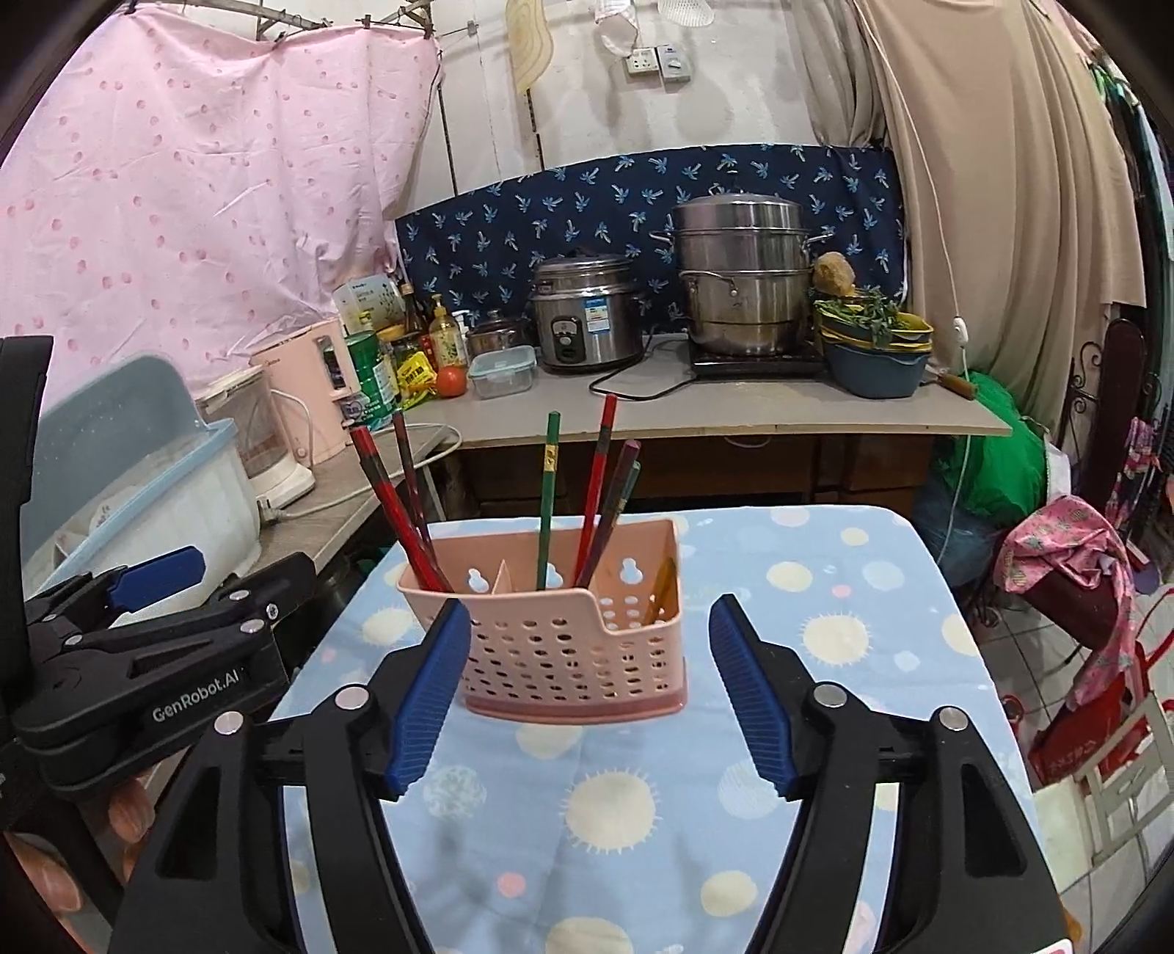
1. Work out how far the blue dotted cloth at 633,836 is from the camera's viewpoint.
About 0.237 meters from the camera.
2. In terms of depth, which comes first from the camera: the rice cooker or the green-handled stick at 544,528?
It looks like the green-handled stick is nearer.
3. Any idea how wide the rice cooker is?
0.229 meters
